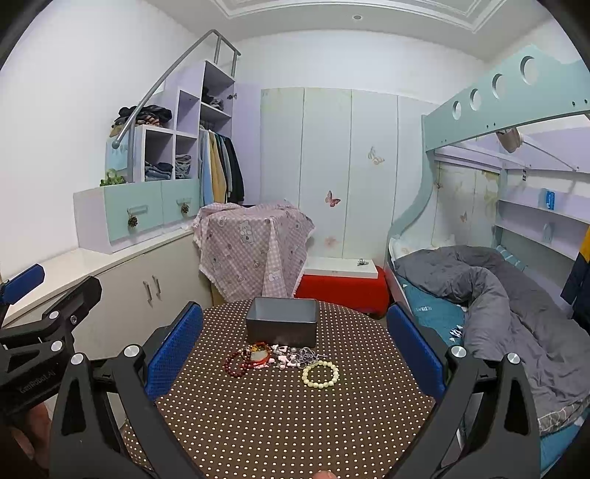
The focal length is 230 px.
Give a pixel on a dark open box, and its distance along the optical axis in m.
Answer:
(282, 324), 0.420 m

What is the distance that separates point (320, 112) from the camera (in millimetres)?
1642

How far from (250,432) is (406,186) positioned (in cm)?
187.4

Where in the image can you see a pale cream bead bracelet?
(320,374)

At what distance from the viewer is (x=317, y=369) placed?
372 millimetres

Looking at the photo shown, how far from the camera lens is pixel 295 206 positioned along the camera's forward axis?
1878 millimetres

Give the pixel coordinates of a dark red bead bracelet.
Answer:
(236, 365)

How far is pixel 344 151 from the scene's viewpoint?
1695 mm

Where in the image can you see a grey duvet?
[509,313]

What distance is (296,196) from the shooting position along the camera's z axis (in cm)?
185.7

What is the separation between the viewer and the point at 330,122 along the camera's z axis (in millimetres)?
1649

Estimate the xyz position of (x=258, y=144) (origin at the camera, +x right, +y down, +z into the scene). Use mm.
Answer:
(-291, -787, 1737)

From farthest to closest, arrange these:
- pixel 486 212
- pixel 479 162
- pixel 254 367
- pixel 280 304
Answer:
pixel 486 212
pixel 479 162
pixel 280 304
pixel 254 367

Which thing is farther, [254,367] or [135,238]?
[135,238]

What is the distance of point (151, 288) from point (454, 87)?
8.910ft

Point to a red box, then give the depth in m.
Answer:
[343, 289], 1.606 m

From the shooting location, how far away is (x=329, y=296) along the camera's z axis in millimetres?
1638

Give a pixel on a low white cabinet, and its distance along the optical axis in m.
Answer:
[122,265], 0.712 m

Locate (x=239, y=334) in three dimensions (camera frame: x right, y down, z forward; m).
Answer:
(-0.120, 0.210, 0.468)

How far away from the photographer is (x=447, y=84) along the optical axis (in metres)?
1.342

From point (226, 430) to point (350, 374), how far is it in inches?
9.29

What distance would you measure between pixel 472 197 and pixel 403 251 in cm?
88.5

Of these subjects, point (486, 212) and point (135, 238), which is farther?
point (486, 212)
